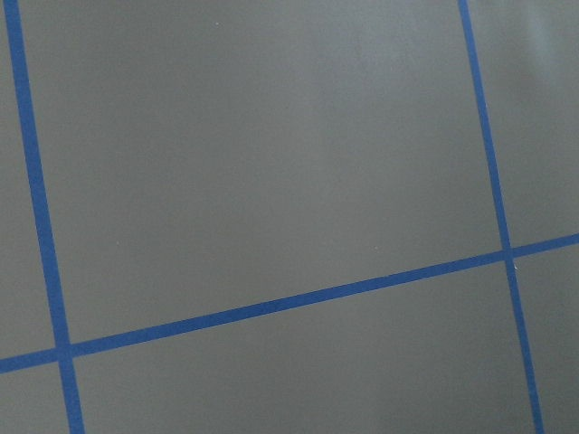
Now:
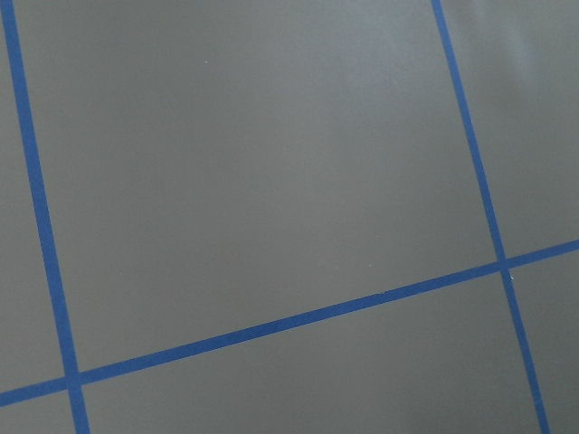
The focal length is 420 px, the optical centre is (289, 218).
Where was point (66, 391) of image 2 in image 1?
[57, 363]
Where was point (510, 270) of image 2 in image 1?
[515, 260]
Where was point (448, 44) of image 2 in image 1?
[467, 24]
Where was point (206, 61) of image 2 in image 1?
[217, 23]
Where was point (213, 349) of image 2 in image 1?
[211, 326]
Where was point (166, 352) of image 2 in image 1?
[162, 326]
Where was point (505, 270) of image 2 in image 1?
[509, 260]
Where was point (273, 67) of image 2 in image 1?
[287, 34]
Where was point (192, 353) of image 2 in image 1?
[190, 328]
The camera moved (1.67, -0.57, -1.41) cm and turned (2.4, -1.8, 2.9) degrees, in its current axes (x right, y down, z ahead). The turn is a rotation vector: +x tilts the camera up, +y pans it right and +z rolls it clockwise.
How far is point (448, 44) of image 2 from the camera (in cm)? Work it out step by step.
In image 1: (467, 24)
Lens distortion: small
Without the rotation = (467, 24) rotated by (-2.4, 1.8, -2.9) degrees = (470, 34)
Disparity in x = 470 − 448 = 22 px
Pixels from centre = 470 − 289 = 181 px
Depth = (focal length × move right − pixels from centre × move ahead) ÷ disparity = (420 × 1.67 − 181 × (-1.41)) ÷ 22 = (701.4 − (-255.21)) ÷ 22 = 956.61 ÷ 22 = 43.5 cm
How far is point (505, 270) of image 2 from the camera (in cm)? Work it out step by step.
In image 1: (509, 260)
Lens distortion: small
Without the rotation = (509, 260) rotated by (-2.4, 1.8, -2.9) degrees = (530, 267)
Disparity in x = 530 − 505 = 25 px
Pixels from centre = 530 − 289 = 241 px
Depth = (focal length × move right − pixels from centre × move ahead) ÷ disparity = (420 × 1.67 − 241 × (-1.41)) ÷ 25 = (701.4 − (-339.81)) ÷ 25 = 1041.21 ÷ 25 = 41.6 cm
